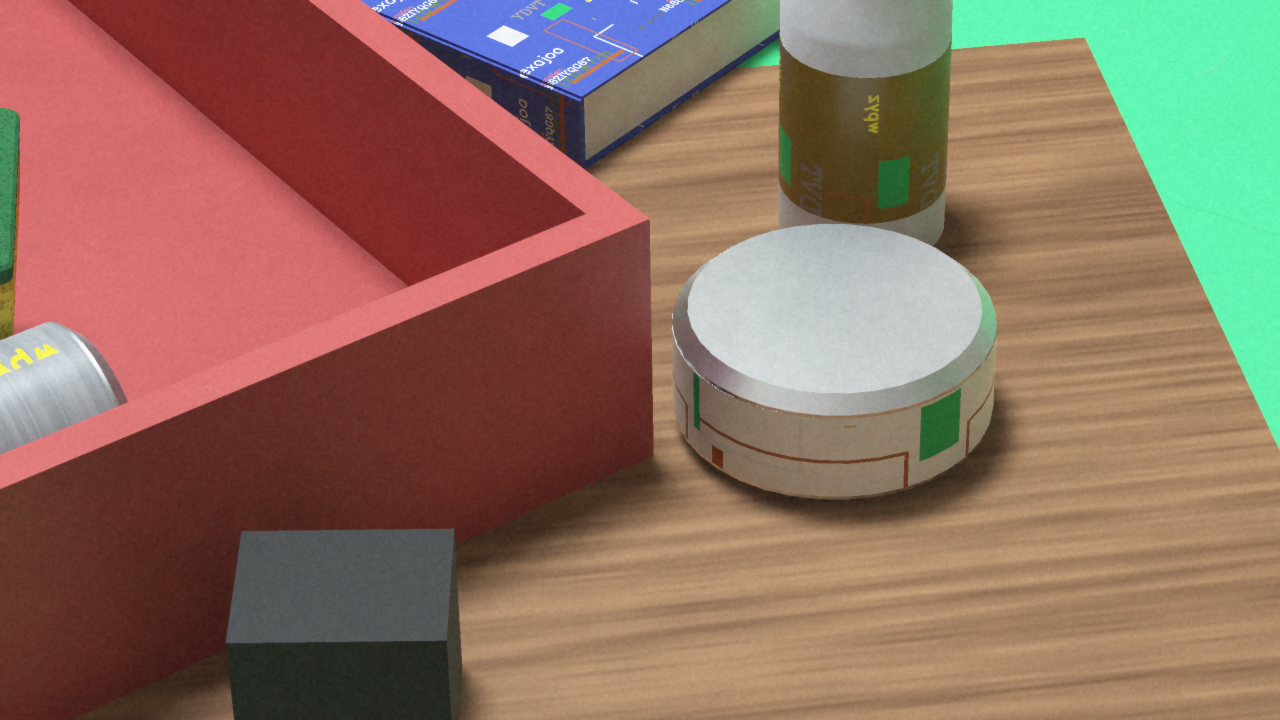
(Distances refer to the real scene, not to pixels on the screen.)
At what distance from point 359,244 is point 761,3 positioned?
0.533 ft

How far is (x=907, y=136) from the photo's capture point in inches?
39.59

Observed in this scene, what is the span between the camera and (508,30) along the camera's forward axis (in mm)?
1087

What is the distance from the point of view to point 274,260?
1.031m

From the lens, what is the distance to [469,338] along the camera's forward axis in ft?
2.946

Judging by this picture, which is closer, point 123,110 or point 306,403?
point 306,403

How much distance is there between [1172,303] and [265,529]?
0.904ft

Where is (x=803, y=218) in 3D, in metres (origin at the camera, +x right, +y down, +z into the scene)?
(0.046, -0.040, 1.028)

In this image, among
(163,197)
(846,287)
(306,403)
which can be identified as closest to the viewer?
(306,403)

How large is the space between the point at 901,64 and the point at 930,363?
10.1cm

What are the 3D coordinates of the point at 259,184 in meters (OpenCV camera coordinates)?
(-0.111, -0.051, 1.063)

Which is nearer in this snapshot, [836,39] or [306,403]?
[306,403]

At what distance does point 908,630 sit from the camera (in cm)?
90.1

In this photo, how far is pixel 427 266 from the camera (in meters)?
1.005

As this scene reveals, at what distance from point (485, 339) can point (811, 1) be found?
0.154 m

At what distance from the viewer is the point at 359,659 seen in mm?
837

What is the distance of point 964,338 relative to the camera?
940mm
